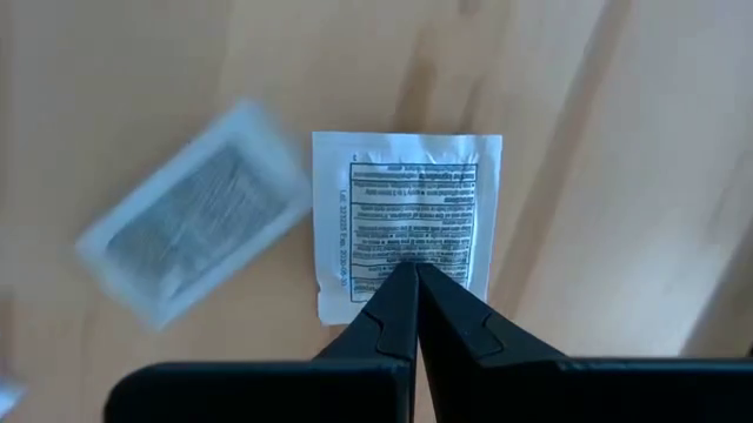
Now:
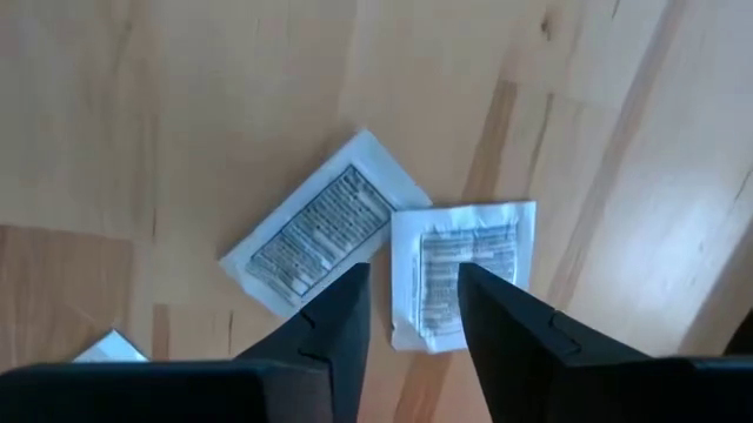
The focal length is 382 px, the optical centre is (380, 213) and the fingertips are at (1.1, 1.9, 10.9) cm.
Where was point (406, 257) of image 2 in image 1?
[332, 196]
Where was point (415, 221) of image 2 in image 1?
[342, 146]
